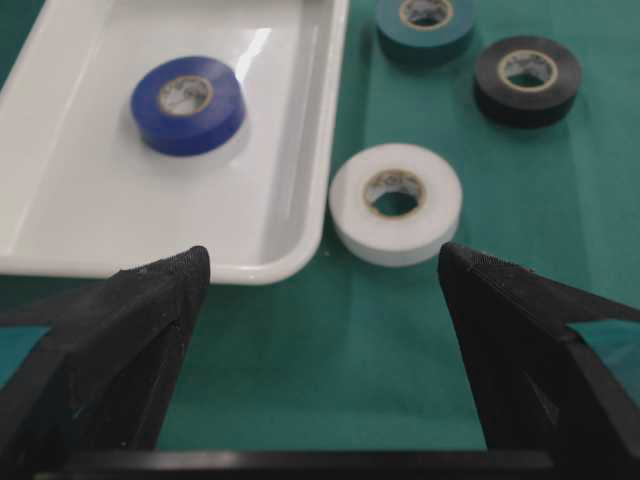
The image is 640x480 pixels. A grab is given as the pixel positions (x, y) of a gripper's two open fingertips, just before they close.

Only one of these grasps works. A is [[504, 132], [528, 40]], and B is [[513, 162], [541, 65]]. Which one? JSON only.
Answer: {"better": "A", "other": "finger_hits_object"}

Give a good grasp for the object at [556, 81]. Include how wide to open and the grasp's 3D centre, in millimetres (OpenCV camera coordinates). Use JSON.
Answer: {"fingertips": [[457, 74], [594, 97]], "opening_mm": 88, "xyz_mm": [140, -99, 419]}

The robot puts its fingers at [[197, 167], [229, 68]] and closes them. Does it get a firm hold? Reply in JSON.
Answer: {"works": true}

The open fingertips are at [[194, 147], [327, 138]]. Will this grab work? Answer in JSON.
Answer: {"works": false, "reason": "finger_hits_object"}

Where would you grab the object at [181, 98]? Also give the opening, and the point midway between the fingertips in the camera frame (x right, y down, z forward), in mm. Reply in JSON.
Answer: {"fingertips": [[128, 136], [253, 91]], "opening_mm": 90, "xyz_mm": [-82, -83, 435]}

